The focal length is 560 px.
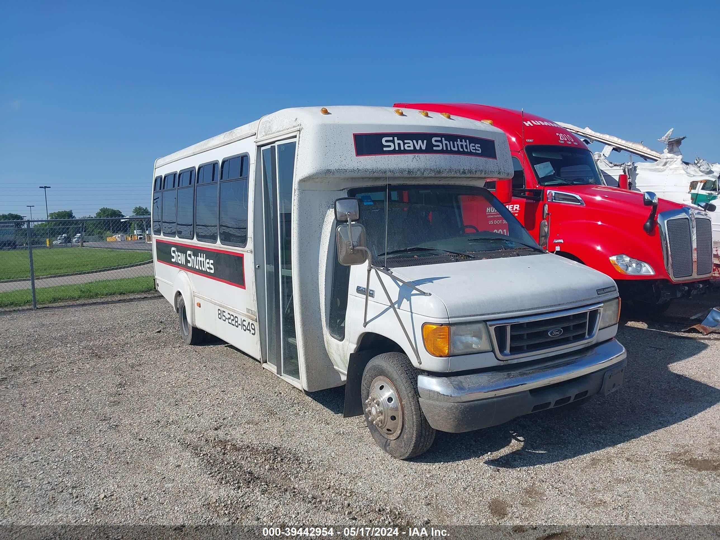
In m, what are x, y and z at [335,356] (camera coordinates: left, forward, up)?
(0.22, 5.06, -0.79)

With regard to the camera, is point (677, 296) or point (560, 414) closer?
point (560, 414)

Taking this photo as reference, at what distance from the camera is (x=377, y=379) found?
4.52 meters

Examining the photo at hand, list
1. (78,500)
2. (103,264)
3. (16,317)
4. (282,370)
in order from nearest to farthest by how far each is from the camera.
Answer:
(78,500) → (282,370) → (16,317) → (103,264)

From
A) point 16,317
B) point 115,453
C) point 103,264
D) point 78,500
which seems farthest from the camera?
point 103,264

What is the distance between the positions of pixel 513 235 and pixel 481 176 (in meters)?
0.67

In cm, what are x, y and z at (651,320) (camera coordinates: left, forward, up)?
(-480, 916, -83)

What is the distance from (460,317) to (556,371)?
3.11 ft

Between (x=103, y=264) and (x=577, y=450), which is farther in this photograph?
(x=103, y=264)

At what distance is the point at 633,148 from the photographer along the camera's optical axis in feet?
48.8

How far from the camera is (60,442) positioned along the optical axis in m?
5.12

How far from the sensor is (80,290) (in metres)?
14.0

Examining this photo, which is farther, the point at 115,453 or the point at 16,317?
the point at 16,317

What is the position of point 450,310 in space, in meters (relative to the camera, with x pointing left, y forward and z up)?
(-0.64, 3.90, -0.29)

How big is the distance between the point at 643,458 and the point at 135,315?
32.0 feet

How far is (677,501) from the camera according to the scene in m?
3.73

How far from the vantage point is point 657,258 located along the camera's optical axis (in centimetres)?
752

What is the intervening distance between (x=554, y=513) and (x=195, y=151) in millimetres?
6452

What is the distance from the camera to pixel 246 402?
600 cm

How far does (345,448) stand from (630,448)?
2.34 metres

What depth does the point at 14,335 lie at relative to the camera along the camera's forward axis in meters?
9.70

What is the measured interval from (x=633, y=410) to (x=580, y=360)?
142 centimetres

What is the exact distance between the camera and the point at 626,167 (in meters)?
10.9
